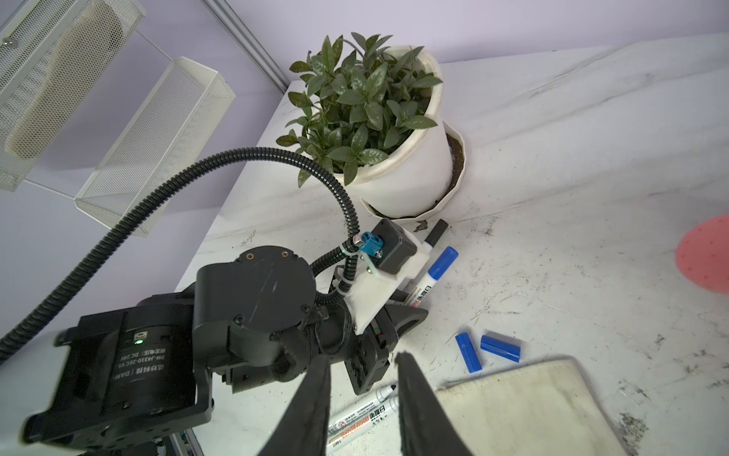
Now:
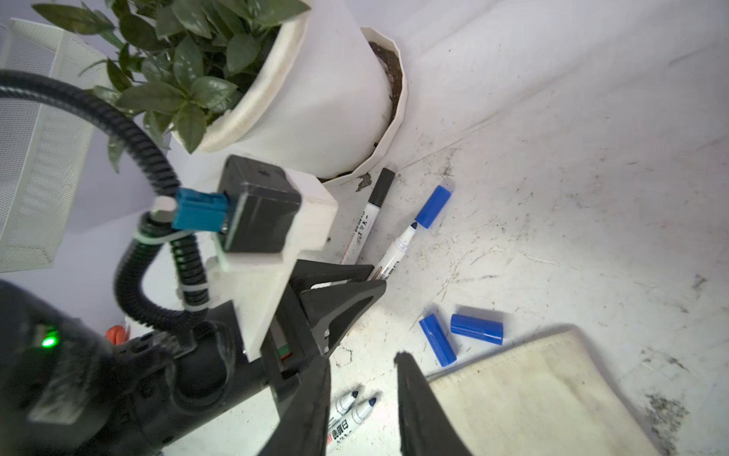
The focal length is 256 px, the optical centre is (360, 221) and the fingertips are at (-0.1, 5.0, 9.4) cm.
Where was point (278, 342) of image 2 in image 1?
[374, 325]
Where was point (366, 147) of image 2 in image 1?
[429, 202]
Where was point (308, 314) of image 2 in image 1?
[391, 317]
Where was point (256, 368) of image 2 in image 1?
[356, 341]
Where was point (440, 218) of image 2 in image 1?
[479, 264]
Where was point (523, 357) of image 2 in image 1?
[533, 373]
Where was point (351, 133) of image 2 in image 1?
[424, 191]
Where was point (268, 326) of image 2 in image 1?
[374, 316]
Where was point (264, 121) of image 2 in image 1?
[386, 175]
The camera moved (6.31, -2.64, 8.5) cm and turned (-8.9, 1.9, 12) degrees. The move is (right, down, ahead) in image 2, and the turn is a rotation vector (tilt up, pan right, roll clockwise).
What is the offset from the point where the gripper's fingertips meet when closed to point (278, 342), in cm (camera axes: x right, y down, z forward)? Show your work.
Match in image 1: (374, 325)
Lens distortion: small
With the camera's turn undone = (374, 325) rotated by (8.9, -1.9, -12) degrees = (381, 277)
Parallax in x = 381 - 278 = 103 px
Pixels from centre = 381 - 360 = 21 px
Depth = (focal length · move right - pixels from centre · move ahead) / parallax = (256 · 6.31 - 21 · 8.5) / 103 = (1615.36 - 178.5) / 103 = 1436.86 / 103 = 14.0 cm
Right of the camera ≈ -4.5 cm
Down from the camera ≈ 6.2 cm
From the fingertips = (right, down, depth) - fingertips = (-4.5, 6.2, 14.0) - (-0.1, 5.0, 9.4) = (-4.4, 1.2, 4.6) cm
Would the fingertips close on that exact spot? no
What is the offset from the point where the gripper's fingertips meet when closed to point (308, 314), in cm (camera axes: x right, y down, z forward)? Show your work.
Match in image 1: (391, 317)
Lens distortion: small
With the camera's turn undone = (391, 317) rotated by (8.9, -1.9, -12) degrees = (396, 267)
Parallax in x = 396 - 308 = 88 px
Pixels from centre = 396 - 360 = 36 px
Depth = (focal length · move right - pixels from centre · move ahead) / parallax = (256 · 6.31 - 36 · 8.5) / 88 = (1615.36 - 306) / 88 = 1309.36 / 88 = 14.9 cm
Right of the camera ≈ -3.0 cm
Down from the camera ≈ 5.1 cm
From the fingertips = (right, down, depth) - fingertips = (-3.0, 5.1, 14.9) - (-0.1, 5.0, 9.4) = (-2.9, 0.1, 5.5) cm
Would the fingertips close on that exact spot? no
